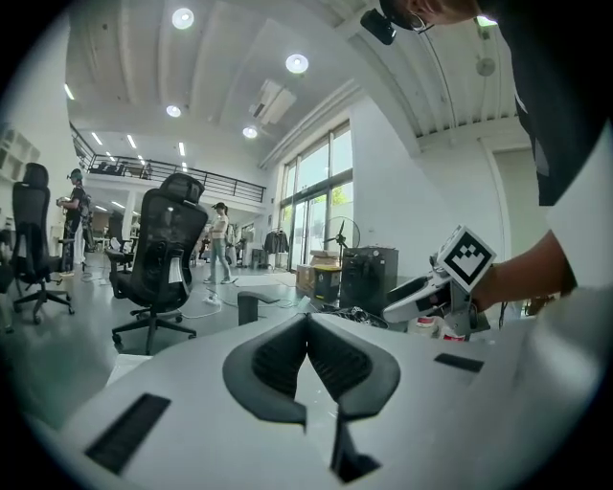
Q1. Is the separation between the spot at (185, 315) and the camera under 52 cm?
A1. no

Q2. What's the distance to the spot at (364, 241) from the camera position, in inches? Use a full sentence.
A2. Relative to the camera, the spot at (364, 241) sits at a depth of 105.4 in.

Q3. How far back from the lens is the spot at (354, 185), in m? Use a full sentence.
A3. The camera is separated from the spot at (354, 185) by 2.911 m.

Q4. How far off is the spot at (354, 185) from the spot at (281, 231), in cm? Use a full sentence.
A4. In the real scene, the spot at (281, 231) and the spot at (354, 185) are separated by 299.6 cm, point to point.

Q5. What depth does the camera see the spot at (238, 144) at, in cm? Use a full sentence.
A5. From where the picture was taken, the spot at (238, 144) is about 530.2 cm away.

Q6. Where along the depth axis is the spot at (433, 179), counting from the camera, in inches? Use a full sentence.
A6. Seen from the camera, the spot at (433, 179) lies at a depth of 68.2 in.

